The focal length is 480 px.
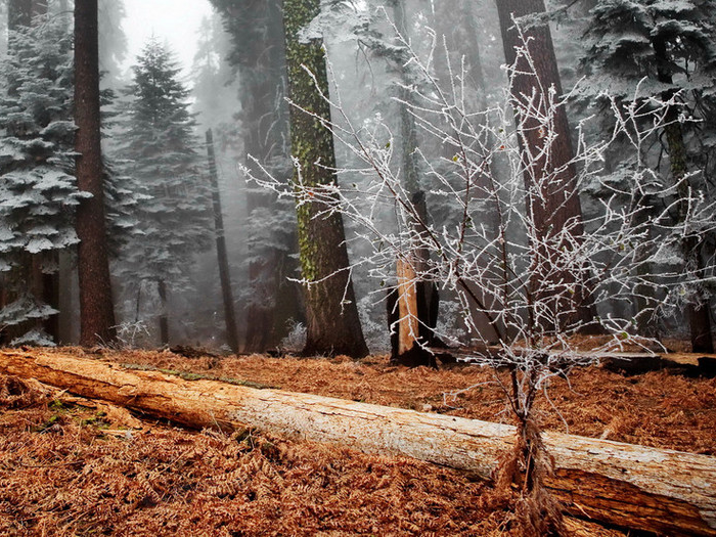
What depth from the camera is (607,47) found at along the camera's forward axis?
7391 millimetres

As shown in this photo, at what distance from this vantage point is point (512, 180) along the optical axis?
2.63m

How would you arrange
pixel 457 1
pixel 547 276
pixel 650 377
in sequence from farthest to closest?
pixel 457 1
pixel 650 377
pixel 547 276

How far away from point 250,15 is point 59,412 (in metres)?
16.8

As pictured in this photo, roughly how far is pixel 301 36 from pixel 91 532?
8.22m

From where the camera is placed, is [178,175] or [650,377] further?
[178,175]

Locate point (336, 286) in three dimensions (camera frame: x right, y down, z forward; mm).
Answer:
(-419, 309, 8122)

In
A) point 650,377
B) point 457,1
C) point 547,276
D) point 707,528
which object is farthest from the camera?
point 457,1

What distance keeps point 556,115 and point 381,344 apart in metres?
9.98

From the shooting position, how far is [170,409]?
134 inches

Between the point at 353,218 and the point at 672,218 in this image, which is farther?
the point at 672,218

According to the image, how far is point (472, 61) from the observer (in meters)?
21.6

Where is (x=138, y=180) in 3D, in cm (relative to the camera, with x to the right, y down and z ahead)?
(-864, -345, 1783)

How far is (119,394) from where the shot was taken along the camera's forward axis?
359cm

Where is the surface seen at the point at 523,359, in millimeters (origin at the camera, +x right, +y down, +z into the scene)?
(833, 474, 2662)

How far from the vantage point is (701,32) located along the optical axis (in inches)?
277

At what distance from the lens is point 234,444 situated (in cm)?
295

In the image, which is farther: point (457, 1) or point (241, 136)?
point (457, 1)

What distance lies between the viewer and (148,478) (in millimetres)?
2393

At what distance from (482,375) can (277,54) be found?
1499cm

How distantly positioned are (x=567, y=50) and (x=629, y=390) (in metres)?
18.0

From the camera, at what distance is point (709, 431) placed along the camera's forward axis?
359 cm

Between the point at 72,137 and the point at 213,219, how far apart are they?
30.5 feet
